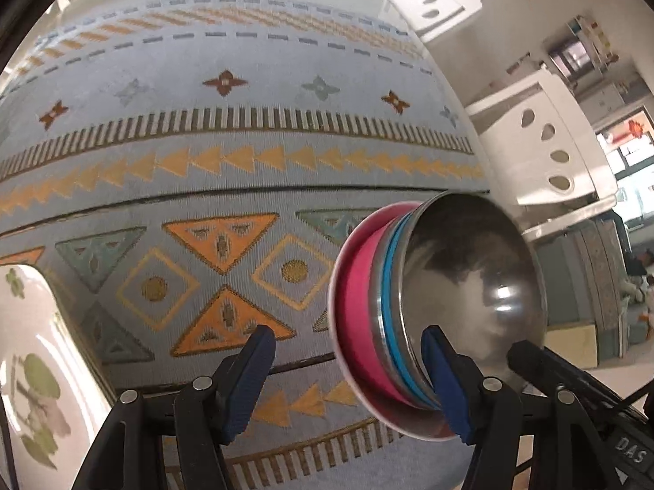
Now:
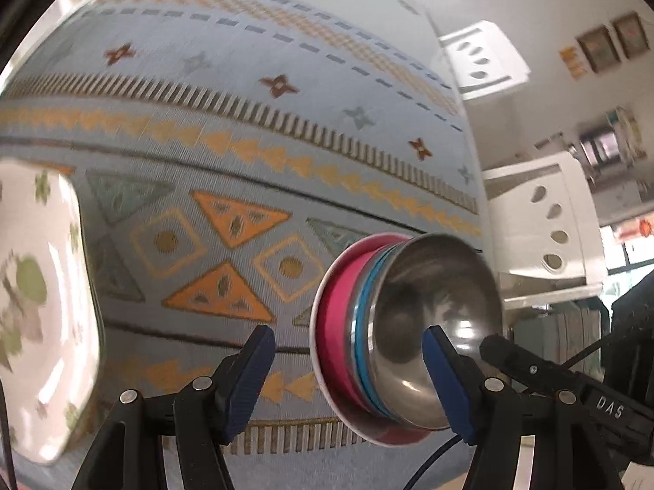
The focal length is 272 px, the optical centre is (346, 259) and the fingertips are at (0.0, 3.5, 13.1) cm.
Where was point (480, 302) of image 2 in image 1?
[512, 259]
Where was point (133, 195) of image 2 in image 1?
[107, 251]
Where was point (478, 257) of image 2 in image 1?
[489, 201]
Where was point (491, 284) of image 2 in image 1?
[514, 232]
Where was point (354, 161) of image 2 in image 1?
[329, 135]
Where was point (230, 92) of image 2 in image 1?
[175, 107]
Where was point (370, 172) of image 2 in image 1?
[350, 142]
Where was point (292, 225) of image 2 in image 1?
[282, 225]
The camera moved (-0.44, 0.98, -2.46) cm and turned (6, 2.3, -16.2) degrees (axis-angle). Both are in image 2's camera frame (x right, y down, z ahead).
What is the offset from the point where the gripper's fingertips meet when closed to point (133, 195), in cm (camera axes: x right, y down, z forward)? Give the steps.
In image 1: (107, 251)
Lens distortion: too large to triangulate
Depth by eye ≈ 15.3 cm
Right of the camera ≈ -15.9 cm
Down from the camera ≈ -4.8 cm
From the fingertips = (right, down, depth) - fingertips = (-15.9, -4.8, 15.3) - (0.0, 3.5, 13.1) = (-15.9, -8.3, 2.2) cm
Between the fingers? no
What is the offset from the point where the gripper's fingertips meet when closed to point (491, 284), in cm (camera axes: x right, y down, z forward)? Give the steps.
In image 1: (514, 232)
Lens distortion: large, but it mostly cancels out here
Without the rotation = (514, 232) rotated by (-6, -2.3, 16.2) degrees = (497, 306)
Disparity in y = 306 - 284 = 22 px
Pixels from centre = 306 - 259 = 47 px
Depth = (focal length · move down - pixels from centre · move ahead) / disparity = (272 · 0.98 - 47 · (-2.46)) / 22 = (266.56 - (-115.62)) / 22 = 382.18 / 22 = 17.4 cm
Right of the camera ≈ 10.4 cm
Down from the camera ≈ 1.8 cm
From the fingertips = (right, down, depth) - fingertips = (10.4, 1.8, 17.4) - (0.0, 3.5, 13.1) = (10.4, -1.7, 4.3) cm
Between the fingers? no
